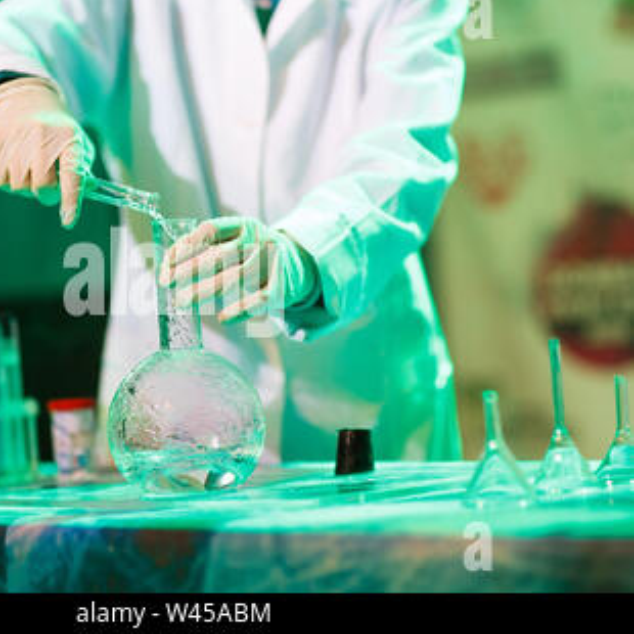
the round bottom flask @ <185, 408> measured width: 0.5 ft
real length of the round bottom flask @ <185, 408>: 0.8 ft
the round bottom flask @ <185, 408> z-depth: 5.3 ft
